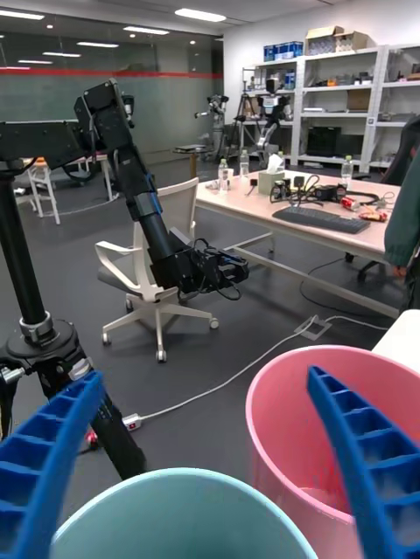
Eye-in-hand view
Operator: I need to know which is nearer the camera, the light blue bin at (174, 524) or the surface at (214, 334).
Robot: light blue bin at (174, 524)
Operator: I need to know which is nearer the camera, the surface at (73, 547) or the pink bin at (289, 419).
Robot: surface at (73, 547)
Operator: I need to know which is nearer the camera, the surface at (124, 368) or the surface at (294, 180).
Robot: surface at (124, 368)
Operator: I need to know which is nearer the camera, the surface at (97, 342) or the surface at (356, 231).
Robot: surface at (356, 231)
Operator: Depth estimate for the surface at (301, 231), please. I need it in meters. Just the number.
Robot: 1.6
